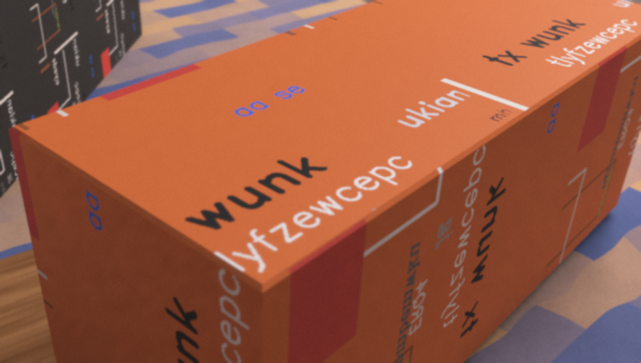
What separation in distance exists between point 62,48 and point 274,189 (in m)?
0.201

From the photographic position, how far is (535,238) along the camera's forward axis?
20.5 centimetres

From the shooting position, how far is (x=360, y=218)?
124 millimetres

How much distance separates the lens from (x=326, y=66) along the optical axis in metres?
0.180

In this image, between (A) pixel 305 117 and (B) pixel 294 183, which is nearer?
(B) pixel 294 183

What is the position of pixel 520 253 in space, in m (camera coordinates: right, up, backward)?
(0.055, -0.020, -0.199)

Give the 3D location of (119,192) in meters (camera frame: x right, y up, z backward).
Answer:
(-0.035, -0.002, -0.128)

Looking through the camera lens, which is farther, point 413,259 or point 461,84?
point 461,84

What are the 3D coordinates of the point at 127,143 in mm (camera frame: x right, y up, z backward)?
(-38, 8, -143)

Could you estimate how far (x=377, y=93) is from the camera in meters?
0.168

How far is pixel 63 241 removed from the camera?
150mm

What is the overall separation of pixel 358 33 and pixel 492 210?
0.064 m

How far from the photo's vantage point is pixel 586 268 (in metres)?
0.240

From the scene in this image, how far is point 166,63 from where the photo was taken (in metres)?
0.369

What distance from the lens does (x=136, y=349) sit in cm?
14.6

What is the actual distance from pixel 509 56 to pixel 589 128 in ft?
0.112

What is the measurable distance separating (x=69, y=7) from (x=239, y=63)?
0.507 feet

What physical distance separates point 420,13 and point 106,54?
18.7 centimetres

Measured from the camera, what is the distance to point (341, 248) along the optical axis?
121 mm

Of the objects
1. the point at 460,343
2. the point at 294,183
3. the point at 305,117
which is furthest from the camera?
the point at 460,343

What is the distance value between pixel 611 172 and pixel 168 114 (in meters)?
0.159

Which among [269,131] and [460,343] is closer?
[269,131]

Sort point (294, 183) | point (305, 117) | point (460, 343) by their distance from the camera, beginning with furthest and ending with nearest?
point (460, 343) > point (305, 117) > point (294, 183)
